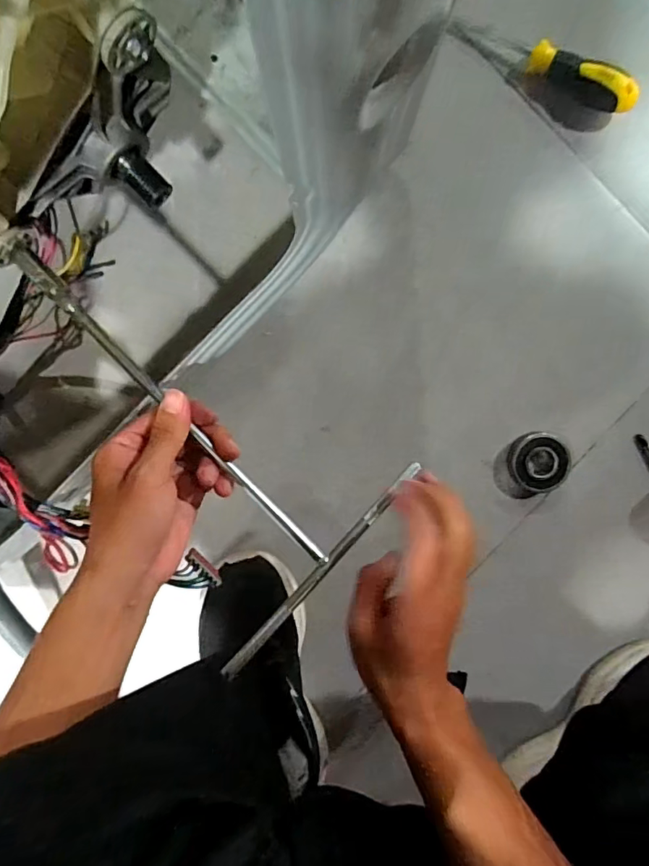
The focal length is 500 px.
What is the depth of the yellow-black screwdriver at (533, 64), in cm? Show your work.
Edge pixels: (448, 27), (639, 99)
Real span across the view: about 18.6 cm
Span in pixels = sqrt((639 - 448)^2 + (99 - 27)^2) = 204 px
Distance = focal length * real span / span in pixels = 500 * 18.6 / 204 = 45.6 cm
